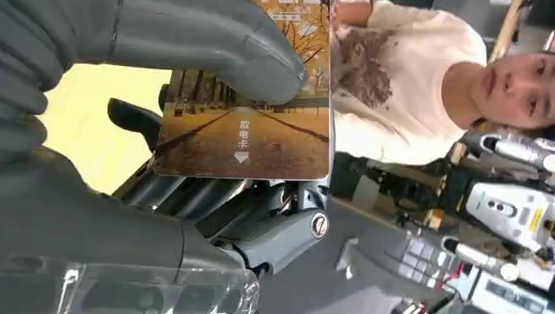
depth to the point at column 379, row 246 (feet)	14.2
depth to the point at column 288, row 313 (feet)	9.5
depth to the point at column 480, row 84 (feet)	2.4
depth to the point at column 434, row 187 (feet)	6.8
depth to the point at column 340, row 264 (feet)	11.5
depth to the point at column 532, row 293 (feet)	16.0
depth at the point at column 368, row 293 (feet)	15.1
